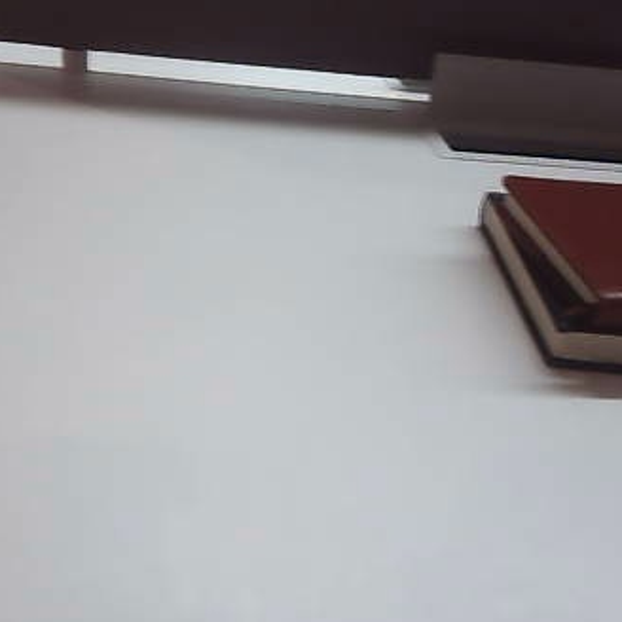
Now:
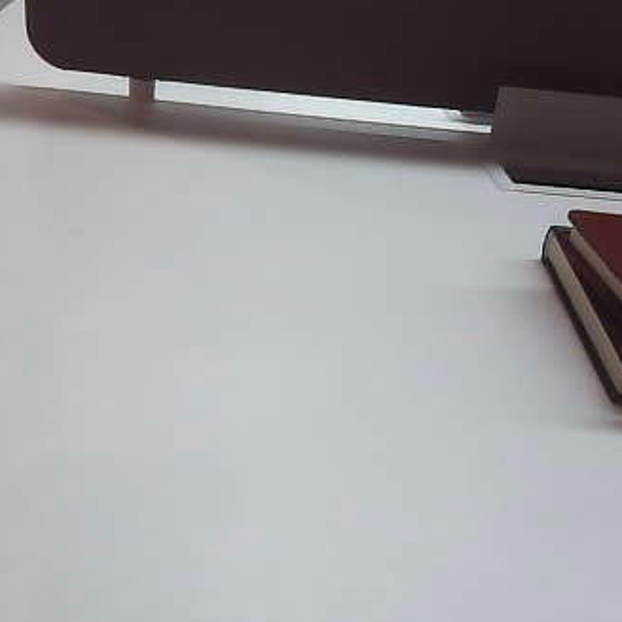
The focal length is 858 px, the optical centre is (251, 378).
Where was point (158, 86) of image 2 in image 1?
[92, 57]
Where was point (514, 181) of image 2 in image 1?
[453, 148]
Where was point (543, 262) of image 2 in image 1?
[480, 229]
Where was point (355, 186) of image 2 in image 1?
[294, 157]
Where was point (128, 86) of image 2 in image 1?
[60, 57]
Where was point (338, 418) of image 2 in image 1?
[277, 390]
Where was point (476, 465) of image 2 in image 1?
[415, 432]
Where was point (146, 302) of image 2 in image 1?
[82, 279]
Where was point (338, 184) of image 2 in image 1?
[277, 155]
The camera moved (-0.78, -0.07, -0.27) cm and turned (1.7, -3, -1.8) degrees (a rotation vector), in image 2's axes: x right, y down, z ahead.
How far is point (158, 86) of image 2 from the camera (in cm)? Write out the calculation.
Match in image 1: (92, 57)
Lens distortion: small
Corrected for the turn = (92, 57) rotated by (-1.7, 3, 1.8) degrees = (149, 84)
Disparity in x = 149 - 158 = -9 px, too small to triangulate
Depth by eye ≈ 83.2 cm
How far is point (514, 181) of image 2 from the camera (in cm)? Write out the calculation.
Match in image 1: (453, 148)
Lens distortion: small
Corrected for the turn = (453, 148) rotated by (-1.7, 3, 1.8) degrees = (506, 179)
Disparity in x = 506 - 514 = -8 px, too small to triangulate
Depth by eye ≈ 70.3 cm
